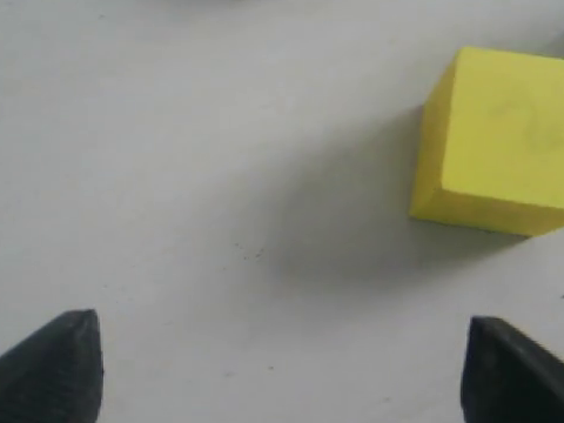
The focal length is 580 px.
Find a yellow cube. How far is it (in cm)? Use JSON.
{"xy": [514, 148], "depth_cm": 22.2}
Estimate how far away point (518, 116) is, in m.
0.225
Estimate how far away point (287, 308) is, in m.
0.269
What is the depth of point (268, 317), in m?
0.268
